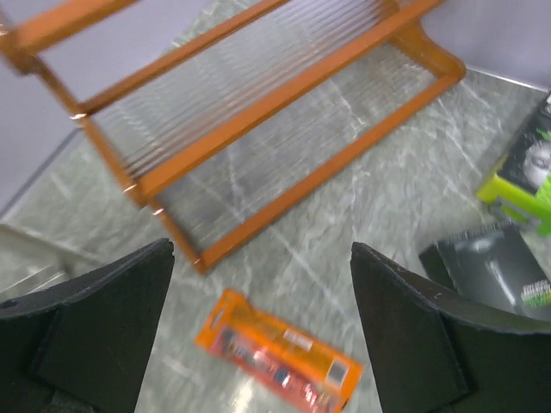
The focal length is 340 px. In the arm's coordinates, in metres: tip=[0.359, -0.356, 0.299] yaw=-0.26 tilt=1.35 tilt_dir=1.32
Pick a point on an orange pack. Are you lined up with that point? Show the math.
Orange pack: at (306, 372)
Spot straight below the gripper: (286, 327)
Gap right in the image ≈ 0.022 m
Gap up in the image ≈ -0.047 m
Image right, in the arm's axes = (cos(yaw), sin(yaw)) = (cos(-0.26), sin(-0.26)) = (0.966, -0.257)
Image up, in the arm's axes = (-sin(yaw), cos(yaw)) = (0.257, 0.966)
Move = gap right · image right + gap up · image up = 0.022 · (0.966, -0.257) + (-0.047) · (0.257, 0.966) = (0.009, -0.051) m
New position = tip + move = (0.359, -0.356) + (0.009, -0.051) = (0.368, -0.407) m
Distance to move = √(0.009² + (-0.051)²) = 0.052 m
Lined up (within 0.02 m)? 0.052 ≥ 0.02, so no
